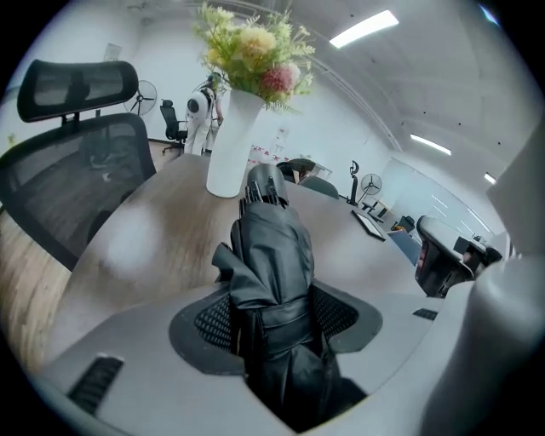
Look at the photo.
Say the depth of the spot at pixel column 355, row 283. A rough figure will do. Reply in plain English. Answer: I'd say 243 mm.
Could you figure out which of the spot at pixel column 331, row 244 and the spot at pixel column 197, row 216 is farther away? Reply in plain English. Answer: The spot at pixel column 331, row 244 is the more distant one.
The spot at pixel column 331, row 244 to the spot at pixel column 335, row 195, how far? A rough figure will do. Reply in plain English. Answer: Approximately 793 mm.
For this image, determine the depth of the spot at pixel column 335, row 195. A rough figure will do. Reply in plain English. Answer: I'd estimate 991 mm.
